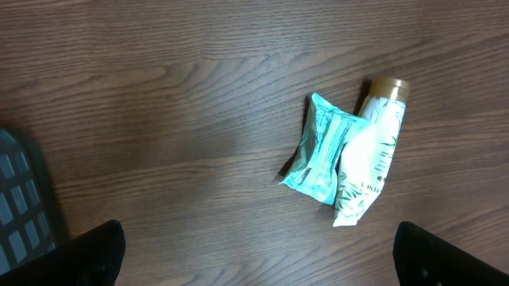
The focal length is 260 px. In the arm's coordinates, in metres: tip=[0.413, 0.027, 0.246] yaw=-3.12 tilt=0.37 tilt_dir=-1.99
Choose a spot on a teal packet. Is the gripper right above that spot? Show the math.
Teal packet: at (331, 126)
Where the gripper would land: (223, 145)
Error right in the picture ≈ 0.133 m
Error up in the picture ≈ 0.028 m
Picture right, in the arm's axes = (cos(yaw), sin(yaw)) = (cos(-3.12), sin(-3.12)) = (-1.000, -0.022)
Picture up, in the arm's axes = (-sin(yaw), cos(yaw)) = (0.022, -1.000)
Move = error right * picture right + error up * picture up = 0.133 * (-1.000, -0.022) + 0.028 * (0.022, -1.000) = (-0.132, -0.031) m
New position = tip + move = (0.413, 0.027) + (-0.132, -0.031) = (0.281, -0.004) m
Length of the move = sqrt((-0.132)^2 + (-0.031)^2) = 0.136 m
Lined up (within 0.02 m)? 0.136 >= 0.02, so no
